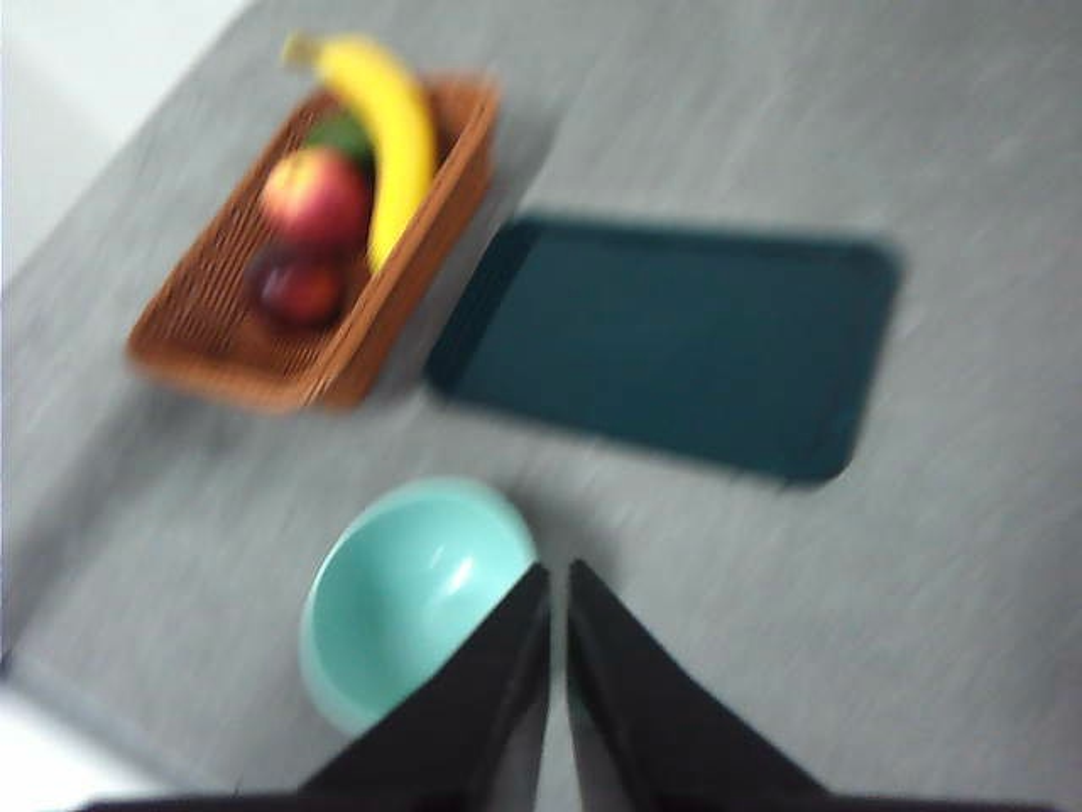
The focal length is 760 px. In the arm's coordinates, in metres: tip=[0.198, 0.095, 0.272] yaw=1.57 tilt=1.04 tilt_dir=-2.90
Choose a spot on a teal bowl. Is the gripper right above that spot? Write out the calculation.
Teal bowl: pixel (420, 592)
Spot straight below the gripper: (780, 807)
Error right in the picture ≈ -0.173 m
Error up in the picture ≈ 0.110 m
Picture right, in the arm's axes = (cos(yaw), sin(yaw)) = (cos(1.57), sin(1.57)) = (0.001, 1.000)
Picture up, in the arm's axes = (-sin(yaw), cos(yaw)) = (-1.000, 0.001)
Move = error right × picture right + error up × picture up = -0.173 × (0.001, 1.000) + 0.110 × (-1.000, 0.001) = (-0.110, -0.173) m
Goal = tip + move = (0.198, 0.095) + (-0.110, -0.173) = (0.088, -0.078) m
Distance to move = √((-0.110)² + (-0.173)²) = 0.205 m
Lined up (within 0.02 m)? 0.205 ≥ 0.02, so no
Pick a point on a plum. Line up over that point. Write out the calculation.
Plum: pixel (301, 288)
Spot straight below the gripper: (780, 807)
Error right in the picture ≈ -0.256 m
Error up in the picture ≈ 0.316 m
Picture right, in the arm's axes = (cos(yaw), sin(yaw)) = (cos(1.57), sin(1.57)) = (0.001, 1.000)
Picture up, in the arm's axes = (-sin(yaw), cos(yaw)) = (-1.000, 0.001)
Move = error right × picture right + error up × picture up = -0.256 × (0.001, 1.000) + 0.316 × (-1.000, 0.001) = (-0.316, -0.256) m
Goal = tip + move = (0.198, 0.095) + (-0.316, -0.256) = (-0.118, -0.161) m
Distance to move = √((-0.316)² + (-0.256)²) = 0.407 m
Lined up already (within 0.02 m)? 0.407 ≥ 0.02, so no
